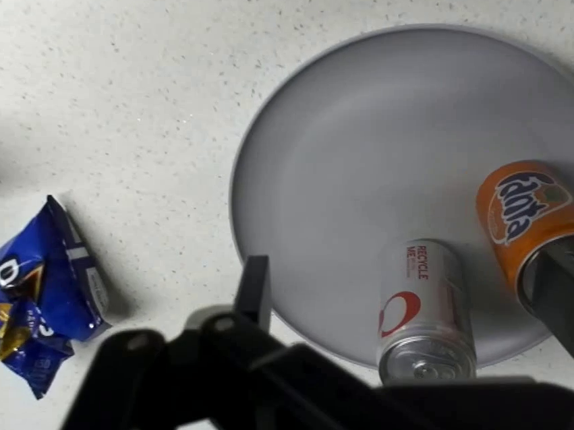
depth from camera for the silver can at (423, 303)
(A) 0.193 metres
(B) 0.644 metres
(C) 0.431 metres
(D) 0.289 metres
(D)
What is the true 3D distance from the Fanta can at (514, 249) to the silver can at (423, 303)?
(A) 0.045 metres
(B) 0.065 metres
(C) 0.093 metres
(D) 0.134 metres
(B)
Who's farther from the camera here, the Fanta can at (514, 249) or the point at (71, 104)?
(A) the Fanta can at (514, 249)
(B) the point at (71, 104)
(B)
